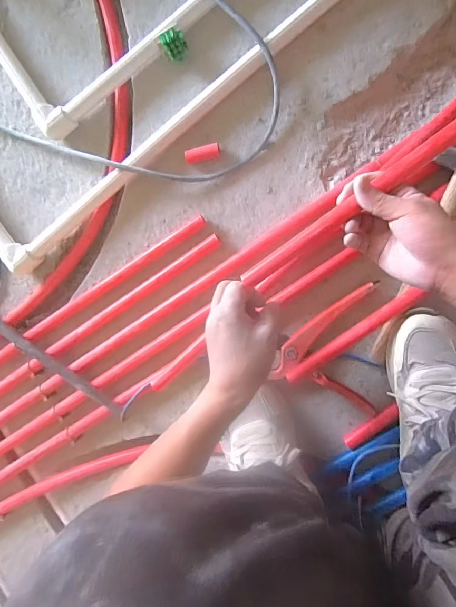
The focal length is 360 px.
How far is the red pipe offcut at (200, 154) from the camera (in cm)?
54.5
